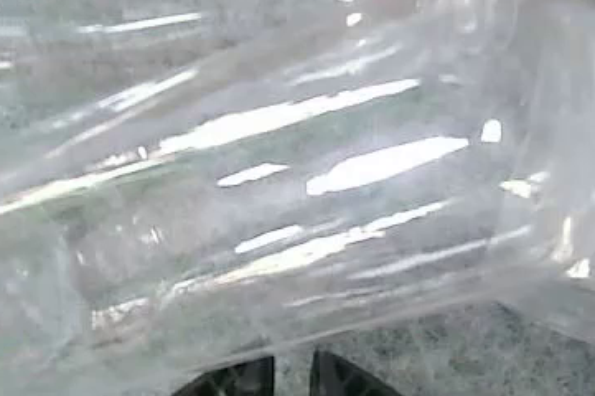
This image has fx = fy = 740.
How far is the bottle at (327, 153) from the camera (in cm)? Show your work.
Real size: about 5.8 cm
Opposite edges: (282, 35), (391, 318)
Apparent size = sqrt((391 - 282)^2 + (318 - 35)^2) = 303 px
Depth = focal length * real size / apparent size = 740 * 5.8 / 303 = 14.2 cm
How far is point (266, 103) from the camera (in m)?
0.14
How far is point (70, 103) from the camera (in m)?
0.14
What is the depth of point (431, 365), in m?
0.14
